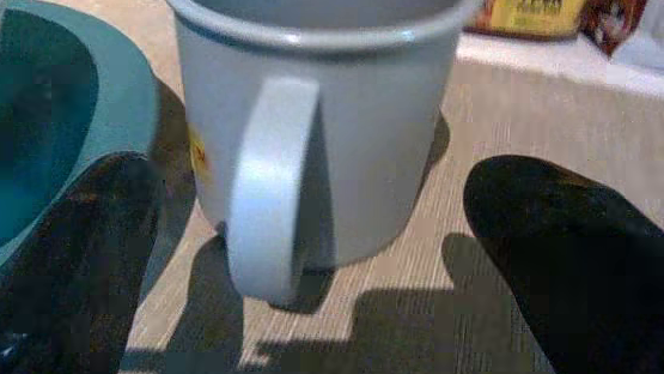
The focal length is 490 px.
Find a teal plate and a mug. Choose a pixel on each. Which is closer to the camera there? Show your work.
Teal plate: pixel (69, 100), depth ≈ 17.7 cm
Mug: pixel (317, 38), depth ≈ 9.7 cm
Compare the depths: 9.7 < 17.7
Closer to the camera: mug
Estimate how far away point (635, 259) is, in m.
0.06
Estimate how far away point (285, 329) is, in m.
0.13
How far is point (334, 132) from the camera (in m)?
0.11
